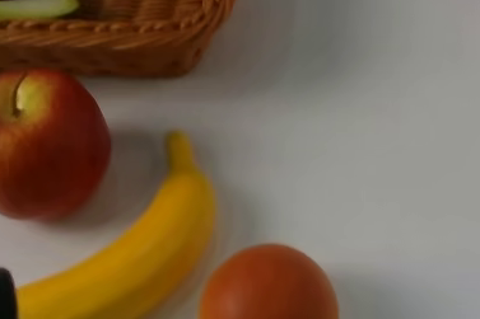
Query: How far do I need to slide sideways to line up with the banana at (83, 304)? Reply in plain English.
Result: I need to move sideways to line up with the banana at (83, 304), and the move is 102 millimeters left.
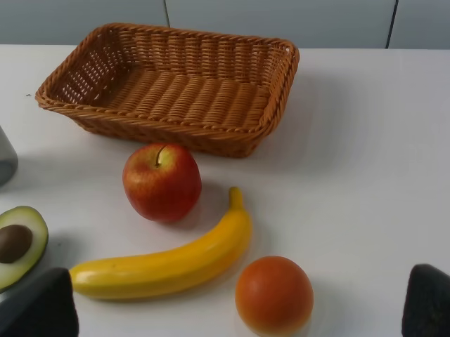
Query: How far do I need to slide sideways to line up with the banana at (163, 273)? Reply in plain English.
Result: I need to move sideways to line up with the banana at (163, 273), and the move is 57 millimeters left.
